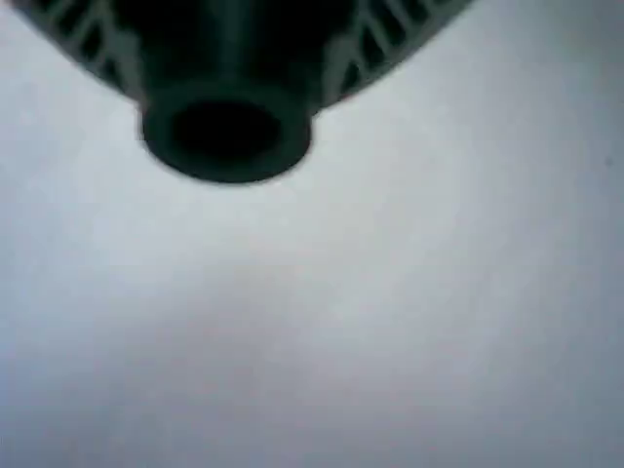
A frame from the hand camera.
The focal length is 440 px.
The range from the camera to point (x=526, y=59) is 14.5cm.
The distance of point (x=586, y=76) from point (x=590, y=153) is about 2.8cm.
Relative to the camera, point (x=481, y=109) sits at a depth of 15.4cm.
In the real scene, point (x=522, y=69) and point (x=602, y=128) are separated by 3.7cm, point to point.
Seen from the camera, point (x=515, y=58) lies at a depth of 14.6cm.
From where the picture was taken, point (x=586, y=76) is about 14.6cm away.
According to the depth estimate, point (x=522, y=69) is 14.7cm from the camera.
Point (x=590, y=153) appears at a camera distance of 15.9cm.
